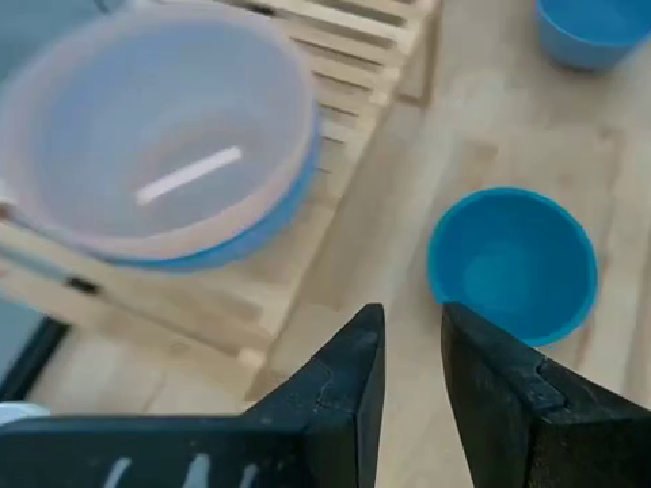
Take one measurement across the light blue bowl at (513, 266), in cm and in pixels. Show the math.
Actual size ≈ 15.2 cm
Edges: (438, 224), (594, 298)
Size in the image = √((594 - 438)² + (298 - 224)²) = 173 px
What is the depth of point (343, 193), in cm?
31.3
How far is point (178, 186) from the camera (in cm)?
27.5
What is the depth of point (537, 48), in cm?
57.2
